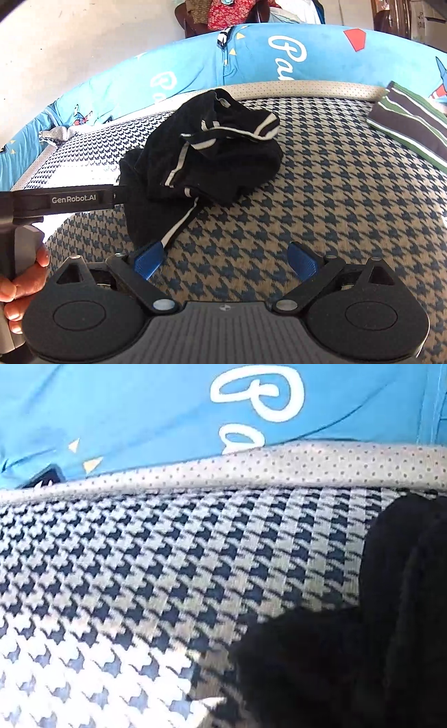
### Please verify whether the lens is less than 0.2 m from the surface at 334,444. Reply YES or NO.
NO

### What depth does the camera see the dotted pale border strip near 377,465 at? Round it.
Around 0.41 m

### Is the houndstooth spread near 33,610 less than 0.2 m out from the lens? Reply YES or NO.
NO

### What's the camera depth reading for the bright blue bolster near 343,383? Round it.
Around 0.42 m

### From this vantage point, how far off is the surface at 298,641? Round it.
Around 0.22 m

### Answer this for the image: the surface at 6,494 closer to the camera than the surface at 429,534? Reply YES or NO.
NO

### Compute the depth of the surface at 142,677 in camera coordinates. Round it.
Around 0.27 m

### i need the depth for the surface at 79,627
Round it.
Around 0.32 m

